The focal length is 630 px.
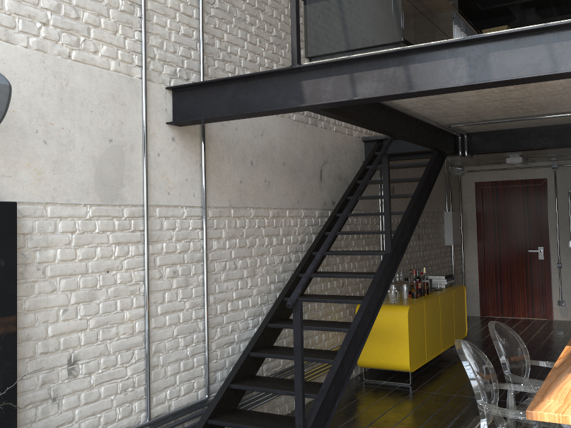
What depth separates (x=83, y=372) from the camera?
11.3ft

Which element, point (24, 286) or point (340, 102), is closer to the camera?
point (24, 286)

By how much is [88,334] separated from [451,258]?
23.9 ft

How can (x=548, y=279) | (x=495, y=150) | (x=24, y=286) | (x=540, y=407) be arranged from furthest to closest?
(x=548, y=279) > (x=495, y=150) > (x=24, y=286) > (x=540, y=407)

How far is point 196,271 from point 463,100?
7.61 ft

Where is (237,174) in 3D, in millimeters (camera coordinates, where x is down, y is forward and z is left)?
(-302, 4758, 364)

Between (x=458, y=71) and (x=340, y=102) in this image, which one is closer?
(x=458, y=71)

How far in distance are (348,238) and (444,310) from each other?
157cm

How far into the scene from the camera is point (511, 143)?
240 inches

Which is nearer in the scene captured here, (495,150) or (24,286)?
(24,286)

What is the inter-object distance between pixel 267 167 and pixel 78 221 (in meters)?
2.00

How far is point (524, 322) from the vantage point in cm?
951

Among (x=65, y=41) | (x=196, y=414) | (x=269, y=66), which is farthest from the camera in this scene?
(x=269, y=66)

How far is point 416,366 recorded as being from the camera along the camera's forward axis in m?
6.20

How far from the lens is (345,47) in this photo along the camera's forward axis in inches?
139

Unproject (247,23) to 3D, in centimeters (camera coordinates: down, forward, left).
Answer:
(-152, 495, 30)

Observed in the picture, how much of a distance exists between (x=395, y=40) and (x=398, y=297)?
3.54 meters

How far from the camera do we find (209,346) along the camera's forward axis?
174 inches

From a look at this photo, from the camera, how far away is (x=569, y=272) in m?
9.61

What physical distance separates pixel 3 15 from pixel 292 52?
5.00 ft

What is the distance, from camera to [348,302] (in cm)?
459

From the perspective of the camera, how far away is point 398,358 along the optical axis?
606 centimetres

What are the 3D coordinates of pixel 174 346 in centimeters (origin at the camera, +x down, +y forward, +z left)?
(86, 409, 71)
